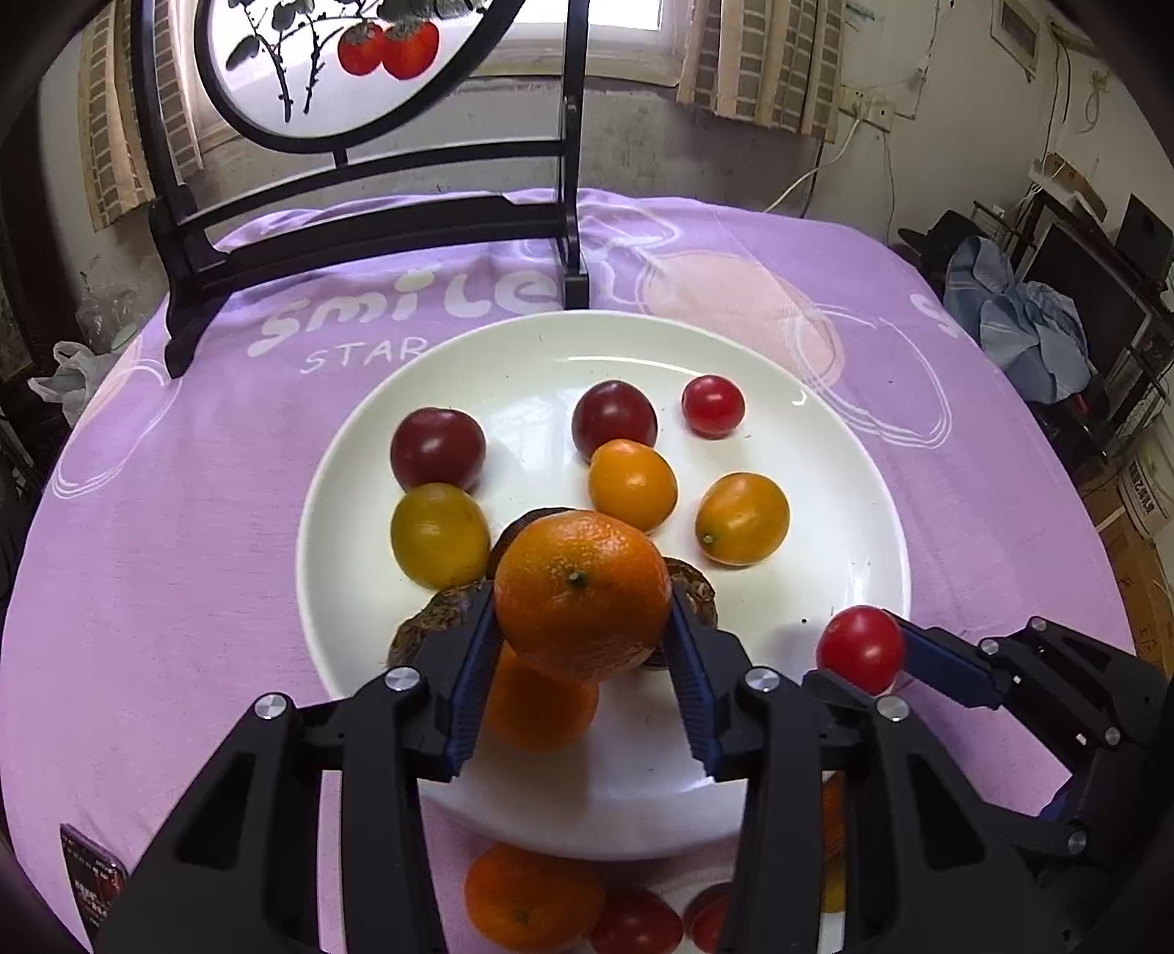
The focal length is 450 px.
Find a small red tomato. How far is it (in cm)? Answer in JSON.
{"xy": [712, 406], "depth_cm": 21.2}
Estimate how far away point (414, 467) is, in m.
0.170
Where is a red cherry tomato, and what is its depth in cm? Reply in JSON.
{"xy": [861, 650], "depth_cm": 10.7}
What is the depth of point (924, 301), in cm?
35.1
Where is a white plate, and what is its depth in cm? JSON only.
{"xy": [844, 514], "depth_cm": 18.9}
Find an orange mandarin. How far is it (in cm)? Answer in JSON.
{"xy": [584, 595], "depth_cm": 9.5}
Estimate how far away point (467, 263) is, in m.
0.321
